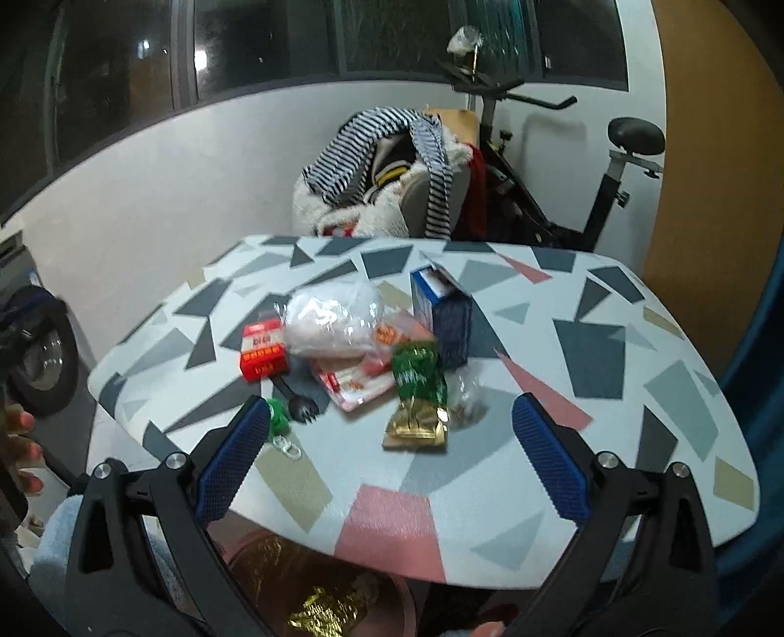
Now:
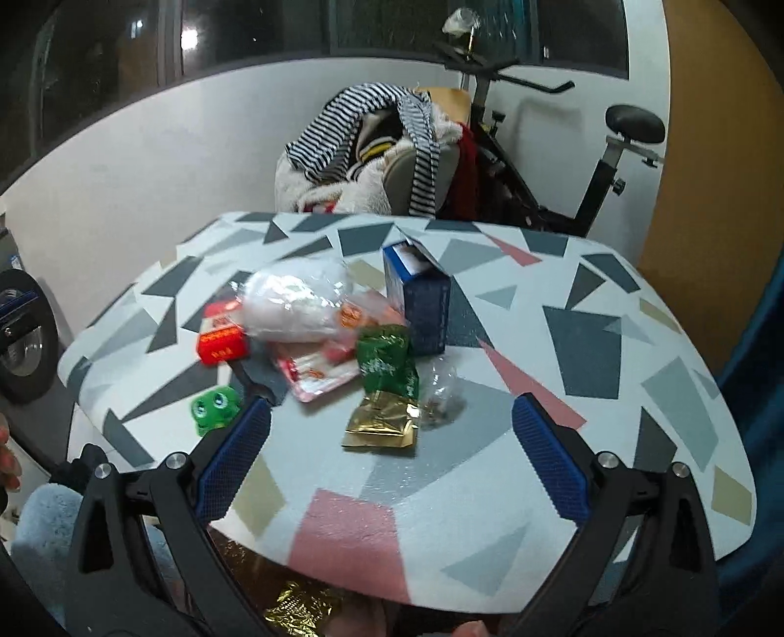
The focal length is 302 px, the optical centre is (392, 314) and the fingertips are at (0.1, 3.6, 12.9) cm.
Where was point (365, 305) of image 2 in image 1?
[398, 324]
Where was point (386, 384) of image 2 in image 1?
[420, 392]
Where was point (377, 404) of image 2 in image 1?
[412, 409]
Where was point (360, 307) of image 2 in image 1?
[394, 326]
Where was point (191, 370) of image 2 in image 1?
[233, 385]
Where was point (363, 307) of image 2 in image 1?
[397, 326]
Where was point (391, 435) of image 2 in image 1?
[425, 435]
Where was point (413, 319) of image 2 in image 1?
[441, 335]
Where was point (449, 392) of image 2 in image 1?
[473, 397]
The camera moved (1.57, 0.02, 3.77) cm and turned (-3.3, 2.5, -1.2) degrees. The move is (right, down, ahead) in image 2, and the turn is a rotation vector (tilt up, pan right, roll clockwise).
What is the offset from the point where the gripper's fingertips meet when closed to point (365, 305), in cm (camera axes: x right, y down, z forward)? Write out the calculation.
Same point in image 1: (398, 324)
Lens distortion: small
With the camera's turn undone = (398, 324) rotated by (3.3, -2.5, 1.2) degrees = (385, 307)
Parallax in x = 385 - 365 = 20 px
Pixels from centre = 385 - 392 = -7 px
Depth = (focal length * move right - pixels from centre * move ahead) / parallax = (302 * 1.57 - (-7) * 3.77) / 20 = (474.14 - (-26.39)) / 20 = 500.53 / 20 = 25.0 cm
Right of the camera = (x - centre x) * depth / focal length = (365 - 392) * 25.0 / 302 = -2.2 cm
Down from the camera = (y - centre y) * depth / focal length = (305 - 314) * 25.0 / 302 = -0.7 cm
From the fingertips = (right, down, depth) - fingertips = (-2.2, -0.7, 25.0) - (0.1, 3.6, 12.9) = (-2.3, -4.3, 12.1) cm
Between the fingers? no
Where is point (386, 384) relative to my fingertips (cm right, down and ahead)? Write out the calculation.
Same point in image 1: (420, 392)
Lens distortion: small
With the camera's turn undone = (420, 392) rotated by (3.3, -2.5, 1.2) degrees = (405, 374)
Parallax in x = 405 - 386 = 19 px
Pixels from centre = 405 - 392 = 13 px
Depth = (focal length * move right - pixels from centre * move ahead) / parallax = (302 * 1.57 - 13 * 3.77) / 19 = (474.14 - 49.01) / 19 = 425.13 / 19 = 22.4 cm
Right of the camera = (x - centre x) * depth / focal length = (386 - 392) * 22.4 / 302 = -0.4 cm
Down from the camera = (y - centre y) * depth / focal length = (384 - 314) * 22.4 / 302 = 5.2 cm
From the fingertips = (right, down, depth) - fingertips = (-0.4, 5.2, 22.4) - (0.1, 3.6, 12.9) = (-0.5, 1.6, 9.5) cm
Between the fingers? no
